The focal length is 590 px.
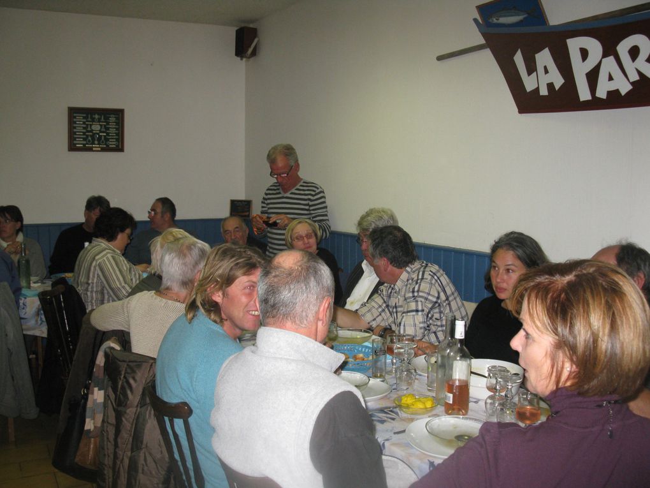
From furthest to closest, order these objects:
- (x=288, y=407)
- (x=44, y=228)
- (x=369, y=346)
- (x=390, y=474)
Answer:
(x=44, y=228) > (x=369, y=346) > (x=390, y=474) > (x=288, y=407)

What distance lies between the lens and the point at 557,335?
1026mm

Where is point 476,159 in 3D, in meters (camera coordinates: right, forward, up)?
(0.95, 3.74, 0.53)

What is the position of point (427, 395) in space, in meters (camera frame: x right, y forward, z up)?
(0.35, 2.01, -0.51)

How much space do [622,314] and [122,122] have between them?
6296 mm

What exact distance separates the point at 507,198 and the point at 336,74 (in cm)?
231

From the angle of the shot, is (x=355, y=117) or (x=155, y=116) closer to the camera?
(x=355, y=117)

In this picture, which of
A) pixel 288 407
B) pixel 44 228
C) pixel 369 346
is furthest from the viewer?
pixel 44 228

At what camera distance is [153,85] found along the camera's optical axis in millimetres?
6598

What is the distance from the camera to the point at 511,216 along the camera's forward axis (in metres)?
3.50

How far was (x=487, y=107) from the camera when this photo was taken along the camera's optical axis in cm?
363

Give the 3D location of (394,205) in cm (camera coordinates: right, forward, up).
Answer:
(53, 454, 30)

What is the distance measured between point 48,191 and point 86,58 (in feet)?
4.77

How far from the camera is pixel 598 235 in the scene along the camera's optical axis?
3008 mm

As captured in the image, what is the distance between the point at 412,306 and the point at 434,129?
1.71m

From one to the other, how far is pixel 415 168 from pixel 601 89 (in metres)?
1.61

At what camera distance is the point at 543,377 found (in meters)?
1.07

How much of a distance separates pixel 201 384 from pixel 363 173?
11.5ft

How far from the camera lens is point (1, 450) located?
3.43 m

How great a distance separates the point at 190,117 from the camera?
6793mm

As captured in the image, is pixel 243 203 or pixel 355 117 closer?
pixel 355 117

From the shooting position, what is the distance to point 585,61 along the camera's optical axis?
2.82m

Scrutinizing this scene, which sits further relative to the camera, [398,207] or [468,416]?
[398,207]
